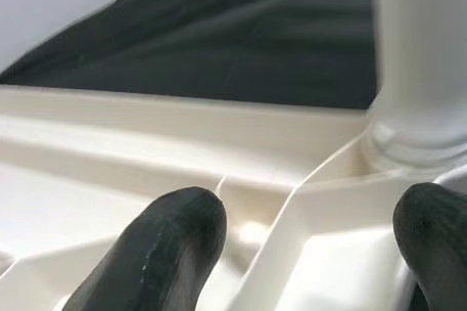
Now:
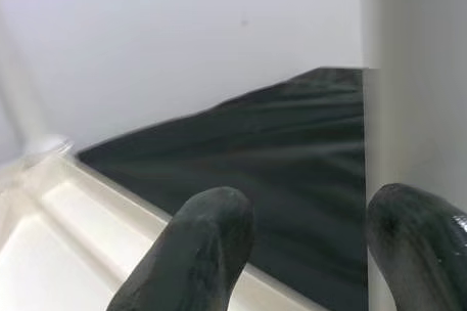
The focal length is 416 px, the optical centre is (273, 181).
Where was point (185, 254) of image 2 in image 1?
on the gripper
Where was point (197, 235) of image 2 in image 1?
on the gripper
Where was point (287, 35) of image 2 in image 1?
out of view
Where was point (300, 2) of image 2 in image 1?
out of view
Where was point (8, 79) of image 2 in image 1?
out of view
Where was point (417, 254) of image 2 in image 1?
on the gripper
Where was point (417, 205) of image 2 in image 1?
on the gripper
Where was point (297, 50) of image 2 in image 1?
out of view
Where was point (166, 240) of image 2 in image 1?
on the gripper
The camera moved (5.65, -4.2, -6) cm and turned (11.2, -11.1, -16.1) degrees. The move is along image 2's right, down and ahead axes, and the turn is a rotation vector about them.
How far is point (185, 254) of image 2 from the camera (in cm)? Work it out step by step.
Same point in image 1: it moves with the camera, so can't triangulate
Depth ≈ 6.7 cm
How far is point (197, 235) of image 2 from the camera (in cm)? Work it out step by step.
Same point in image 1: it moves with the camera, so can't triangulate
Depth ≈ 7.2 cm
